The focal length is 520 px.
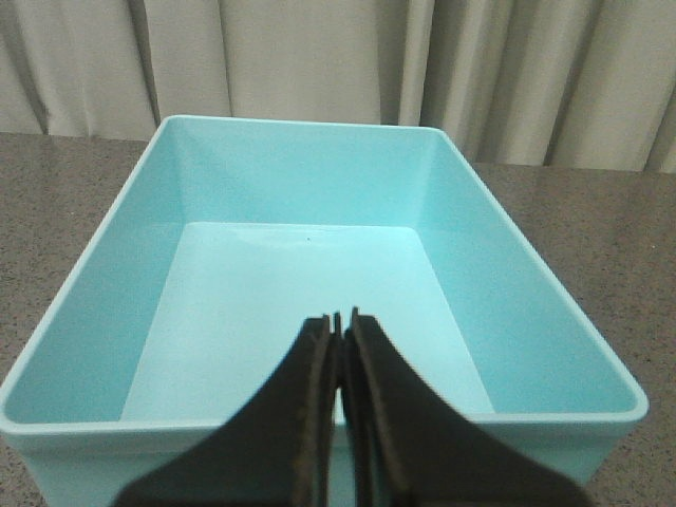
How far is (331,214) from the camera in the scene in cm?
48.8

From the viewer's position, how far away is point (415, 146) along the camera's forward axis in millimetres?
459

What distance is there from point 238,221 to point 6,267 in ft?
0.61

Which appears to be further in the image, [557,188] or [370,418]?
[557,188]

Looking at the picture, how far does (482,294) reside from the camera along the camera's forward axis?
1.112 feet

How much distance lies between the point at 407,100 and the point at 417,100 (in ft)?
0.04

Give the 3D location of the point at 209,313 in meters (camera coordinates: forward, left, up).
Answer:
(0.374, 0.093, -0.060)

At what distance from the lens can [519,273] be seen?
292mm

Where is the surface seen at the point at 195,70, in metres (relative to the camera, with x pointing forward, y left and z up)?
(0.585, 0.161, 0.180)

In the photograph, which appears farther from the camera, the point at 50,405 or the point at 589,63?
the point at 589,63

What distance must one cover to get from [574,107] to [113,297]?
0.61m

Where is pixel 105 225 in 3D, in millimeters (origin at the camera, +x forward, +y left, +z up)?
(275, 123, 2)

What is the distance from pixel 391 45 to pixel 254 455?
23.69 inches

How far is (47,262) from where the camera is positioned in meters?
0.42

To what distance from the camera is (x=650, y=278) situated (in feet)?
1.52

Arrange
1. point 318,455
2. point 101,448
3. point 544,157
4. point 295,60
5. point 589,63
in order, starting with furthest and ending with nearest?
1. point 544,157
2. point 589,63
3. point 295,60
4. point 101,448
5. point 318,455

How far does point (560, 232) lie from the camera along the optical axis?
0.53 meters

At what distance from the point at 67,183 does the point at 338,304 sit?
0.33 metres

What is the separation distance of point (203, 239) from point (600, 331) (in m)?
0.33

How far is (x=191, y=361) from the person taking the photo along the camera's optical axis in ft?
1.09

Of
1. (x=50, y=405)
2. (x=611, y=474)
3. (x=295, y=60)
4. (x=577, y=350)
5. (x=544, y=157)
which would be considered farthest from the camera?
(x=544, y=157)

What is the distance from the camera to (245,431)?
0.07 metres

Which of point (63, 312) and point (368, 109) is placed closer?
point (63, 312)
